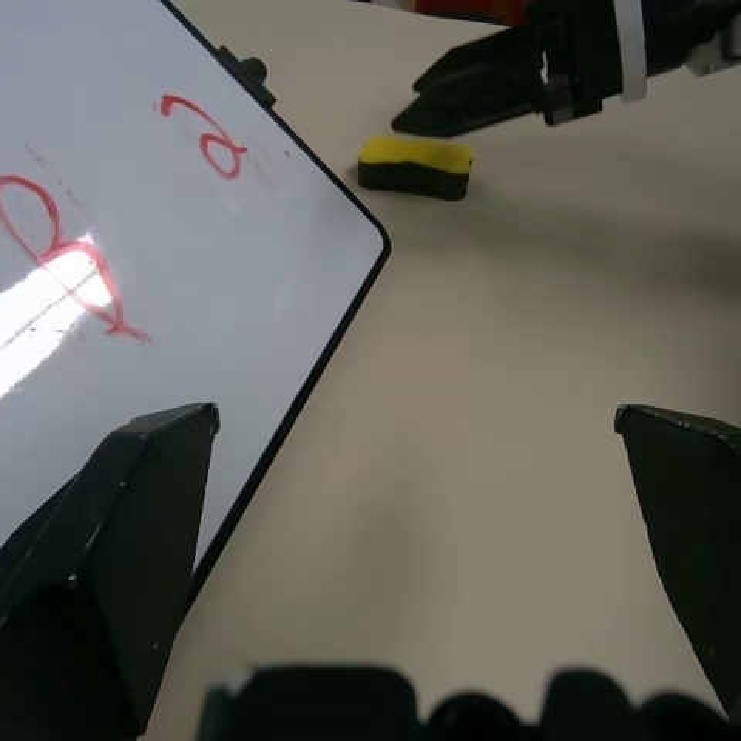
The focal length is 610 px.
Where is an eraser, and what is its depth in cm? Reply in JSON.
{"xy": [414, 165], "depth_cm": 34.7}
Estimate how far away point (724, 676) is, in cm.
7.3
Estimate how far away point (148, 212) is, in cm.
21.8
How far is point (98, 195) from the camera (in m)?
0.206
